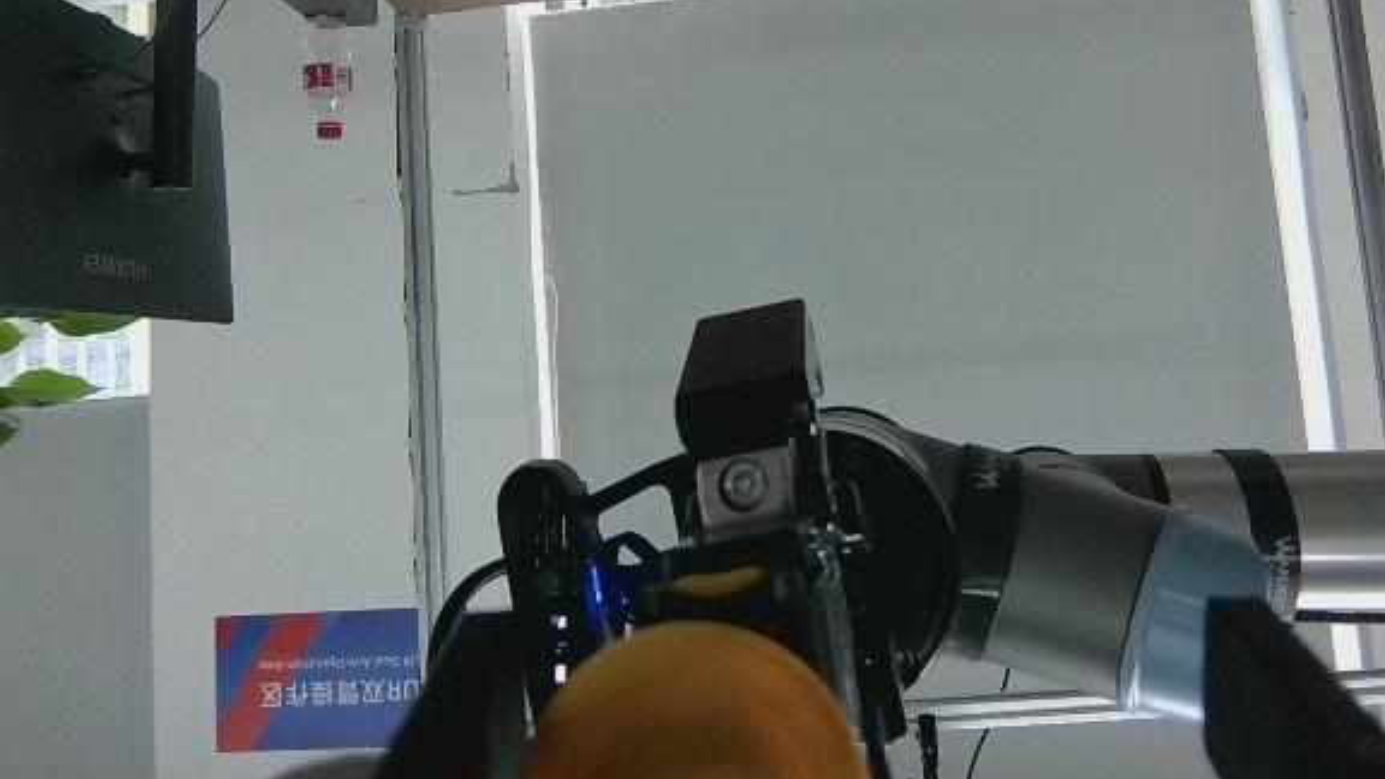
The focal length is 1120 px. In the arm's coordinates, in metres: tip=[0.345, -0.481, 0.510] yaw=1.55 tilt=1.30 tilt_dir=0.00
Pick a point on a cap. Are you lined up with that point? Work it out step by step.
Cap: at (700, 708)
Where the gripper would land if lowered vertically: (857, 631)
Offset right in the picture ≈ -0.021 m
Offset up in the picture ≈ 0.021 m (as if seen from straight overhead; perspective puts the point's pixel below the landing spot)
Picture right, in the arm's axes = (cos(yaw), sin(yaw)) = (cos(1.55), sin(1.55)) = (0.021, 1.000)
Picture up, in the arm's axes = (-sin(yaw), cos(yaw)) = (-1.000, 0.021)
Move = offset right * picture right + offset up * picture up = -0.021 * (0.021, 1.000) + 0.021 * (-1.000, 0.021) = (-0.021, -0.021) m
Goal = tip + move = (0.345, -0.481) + (-0.021, -0.021) = (0.324, -0.502) m
Length of the move = sqrt((-0.021)^2 + (-0.021)^2) = 0.030 m
Lined up (within 0.02 m)? 0.030 >= 0.02, so no
